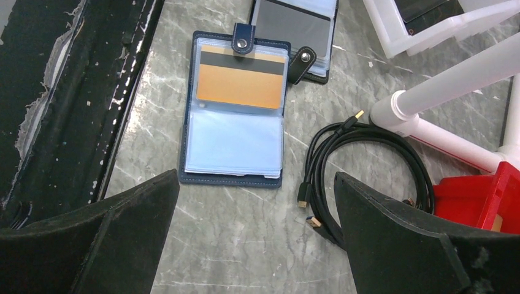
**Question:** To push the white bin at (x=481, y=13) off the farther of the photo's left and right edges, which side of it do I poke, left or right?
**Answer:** right

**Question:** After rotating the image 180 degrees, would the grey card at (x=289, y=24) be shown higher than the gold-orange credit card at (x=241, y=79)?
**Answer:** no

